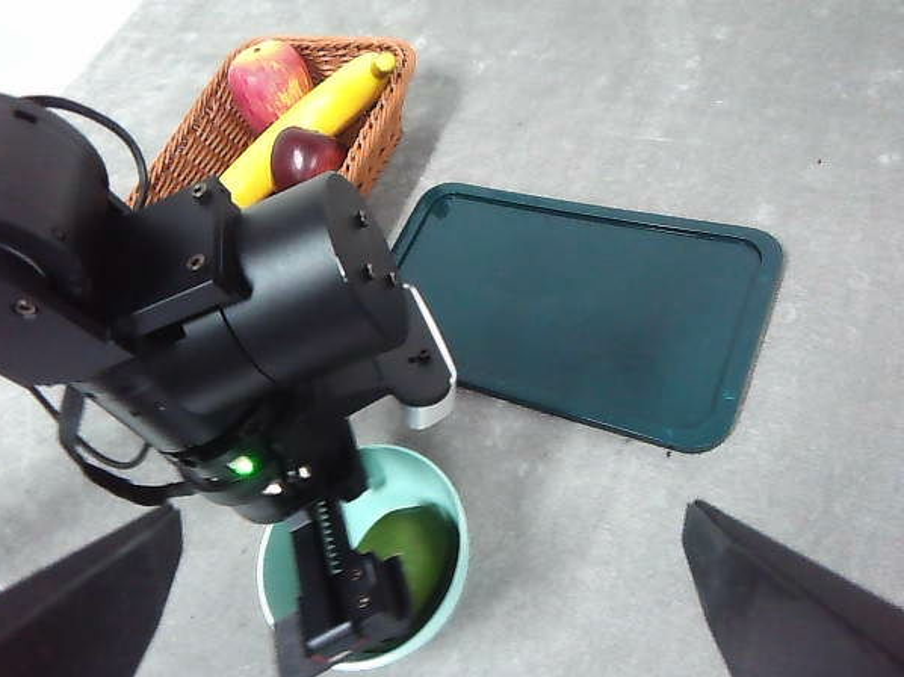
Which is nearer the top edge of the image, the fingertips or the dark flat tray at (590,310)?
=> the dark flat tray at (590,310)
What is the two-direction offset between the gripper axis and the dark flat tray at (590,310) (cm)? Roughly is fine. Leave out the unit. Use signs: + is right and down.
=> [11, 6]
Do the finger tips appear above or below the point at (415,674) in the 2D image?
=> above
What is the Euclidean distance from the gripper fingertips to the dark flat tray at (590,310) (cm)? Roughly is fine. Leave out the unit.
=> 36
